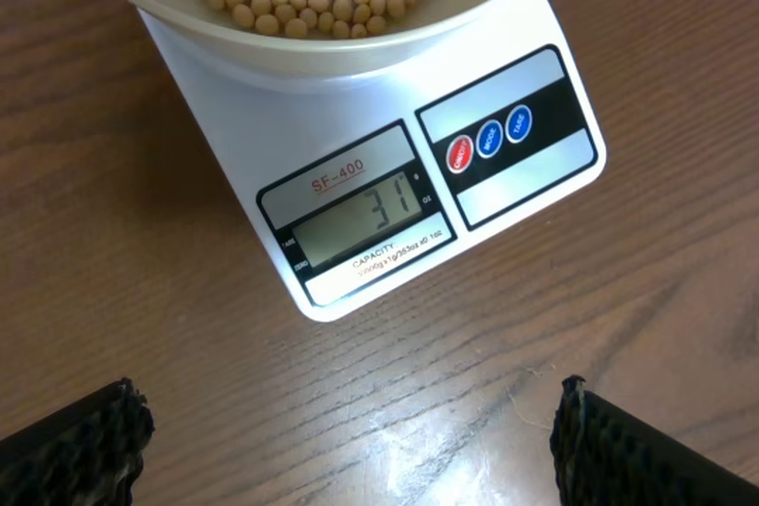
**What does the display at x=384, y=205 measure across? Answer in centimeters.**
approximately 1.9 cm

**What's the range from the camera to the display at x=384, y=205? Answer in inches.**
approximately 7.5 in

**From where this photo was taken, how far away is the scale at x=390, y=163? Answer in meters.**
approximately 0.189 m

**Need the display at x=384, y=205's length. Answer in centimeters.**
approximately 5.2 cm

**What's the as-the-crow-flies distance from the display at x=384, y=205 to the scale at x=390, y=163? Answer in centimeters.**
approximately 1.8 cm

